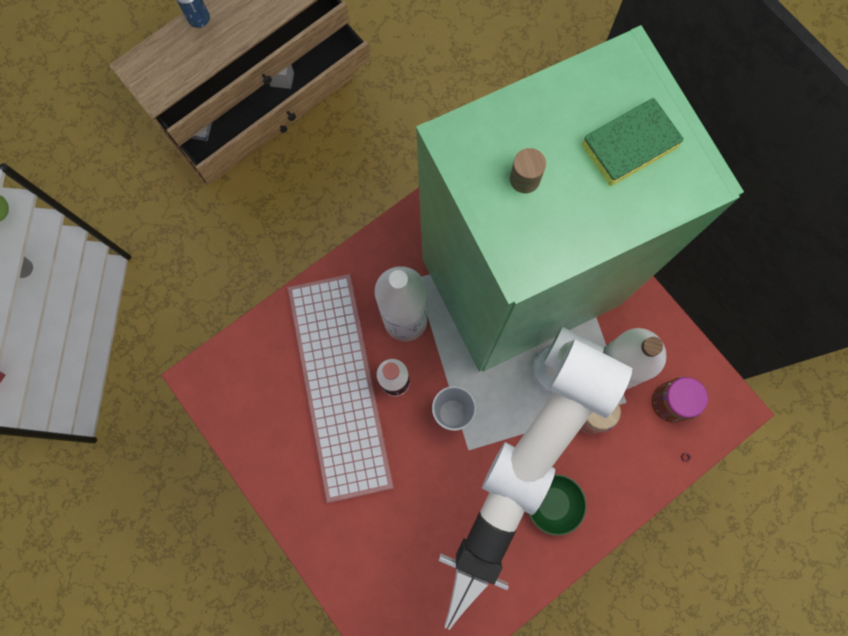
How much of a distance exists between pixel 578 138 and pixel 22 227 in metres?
1.568

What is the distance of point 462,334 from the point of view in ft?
4.678

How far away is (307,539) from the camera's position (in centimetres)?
138.2

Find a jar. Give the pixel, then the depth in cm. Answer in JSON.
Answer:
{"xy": [679, 399], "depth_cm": 132.9}

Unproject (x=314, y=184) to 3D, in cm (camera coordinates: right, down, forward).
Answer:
(-38.3, -46.4, 253.7)

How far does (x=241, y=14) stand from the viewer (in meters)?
2.129

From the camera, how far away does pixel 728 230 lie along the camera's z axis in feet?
5.385

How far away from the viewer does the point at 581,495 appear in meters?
1.362

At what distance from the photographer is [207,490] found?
232.1 cm

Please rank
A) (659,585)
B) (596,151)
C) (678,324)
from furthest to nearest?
(659,585), (678,324), (596,151)

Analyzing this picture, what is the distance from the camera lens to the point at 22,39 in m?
2.672

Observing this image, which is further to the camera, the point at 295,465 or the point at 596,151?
the point at 295,465

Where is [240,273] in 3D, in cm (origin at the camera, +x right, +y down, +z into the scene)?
(-62.2, -15.0, 247.2)

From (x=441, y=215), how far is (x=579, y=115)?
0.775 feet

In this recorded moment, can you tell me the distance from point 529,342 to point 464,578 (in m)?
0.455

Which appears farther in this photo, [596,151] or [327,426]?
[327,426]

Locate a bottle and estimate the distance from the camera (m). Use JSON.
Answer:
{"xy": [393, 377], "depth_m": 1.282}

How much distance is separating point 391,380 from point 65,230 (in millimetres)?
1403

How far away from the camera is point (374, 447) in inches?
55.14
